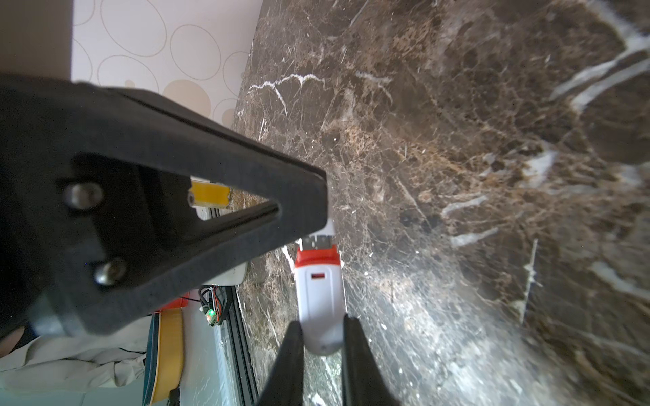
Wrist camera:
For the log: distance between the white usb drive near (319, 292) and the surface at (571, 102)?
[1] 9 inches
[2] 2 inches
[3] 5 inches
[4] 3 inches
3
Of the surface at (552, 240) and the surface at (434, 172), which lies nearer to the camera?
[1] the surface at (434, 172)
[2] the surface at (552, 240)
2
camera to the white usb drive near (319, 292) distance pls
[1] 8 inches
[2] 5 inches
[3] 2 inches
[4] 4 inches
4
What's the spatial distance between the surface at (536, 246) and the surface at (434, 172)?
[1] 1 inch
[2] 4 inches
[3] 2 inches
3
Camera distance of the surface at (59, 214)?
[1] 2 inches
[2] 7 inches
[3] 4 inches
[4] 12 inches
1
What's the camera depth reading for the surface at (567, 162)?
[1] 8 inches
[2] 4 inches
2
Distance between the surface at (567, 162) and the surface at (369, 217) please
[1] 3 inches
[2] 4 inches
2
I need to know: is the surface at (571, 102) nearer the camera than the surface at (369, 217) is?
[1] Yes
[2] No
1
